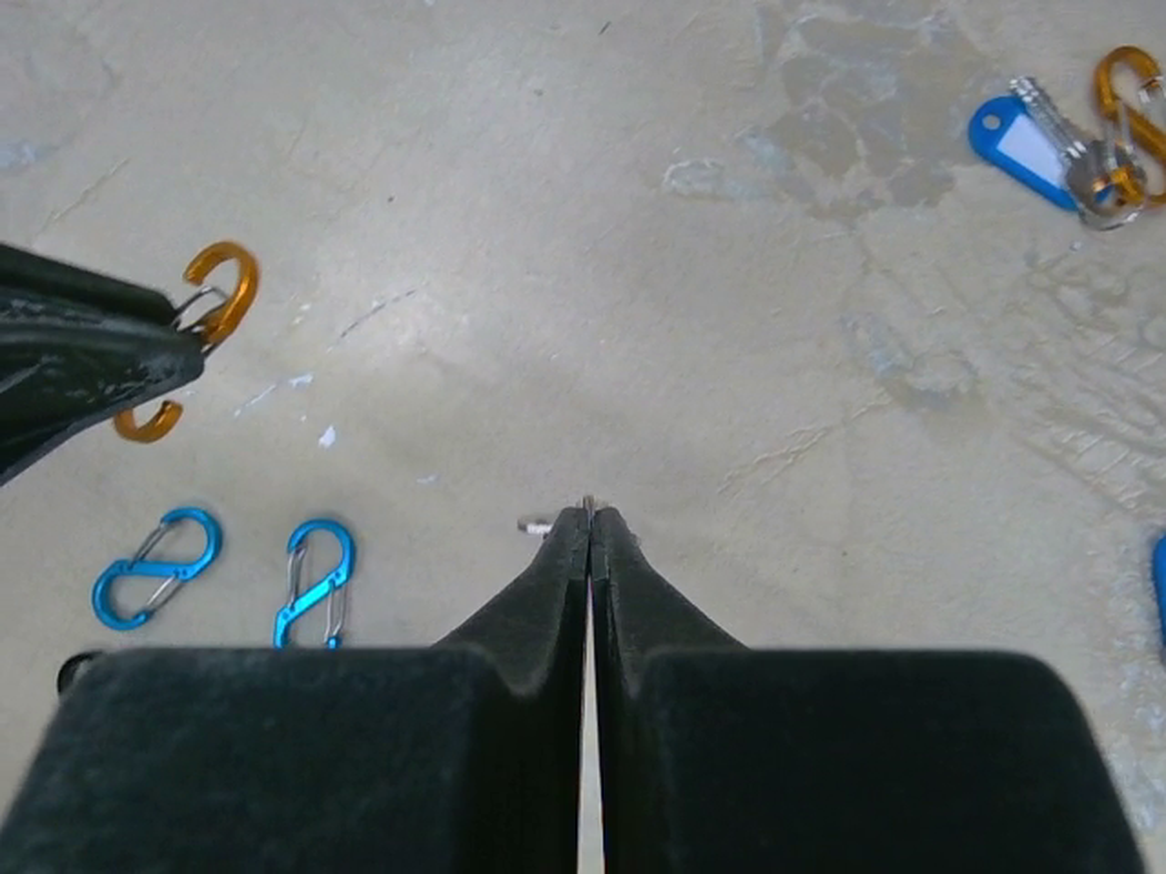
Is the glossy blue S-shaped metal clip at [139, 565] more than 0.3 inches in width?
yes
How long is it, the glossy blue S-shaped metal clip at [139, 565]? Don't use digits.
two inches
